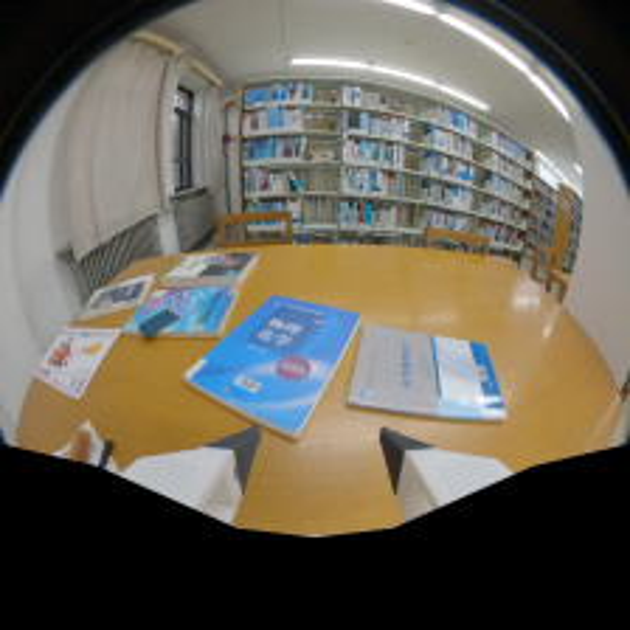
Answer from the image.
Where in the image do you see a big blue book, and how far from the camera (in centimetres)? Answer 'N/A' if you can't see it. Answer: <277, 361>, 38.1 cm
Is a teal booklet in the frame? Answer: Yes.
